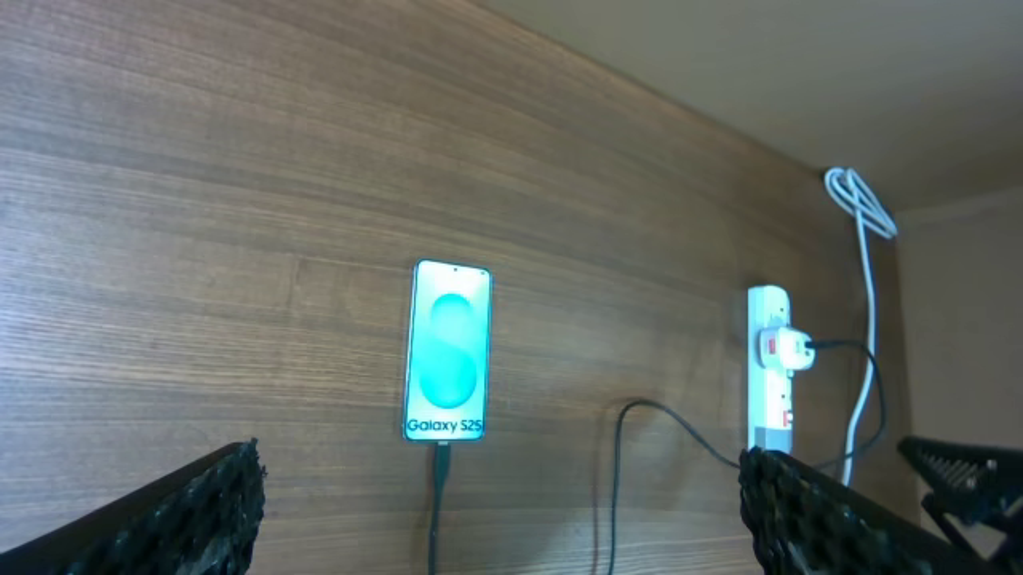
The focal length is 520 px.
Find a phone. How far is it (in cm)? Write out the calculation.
Location: (449, 325)
Edge pixels: (443, 440), (453, 264)
Size in the image = sqrt((453 - 443)**2 + (440 - 264)**2) = 176 px
Actual size ~ 14.4 cm
Depth = focal length * actual size / size in the image = 520 * 14.4 / 176 = 42.5 cm
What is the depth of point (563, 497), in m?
0.47
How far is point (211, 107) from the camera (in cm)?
37.1
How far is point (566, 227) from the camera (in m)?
0.52
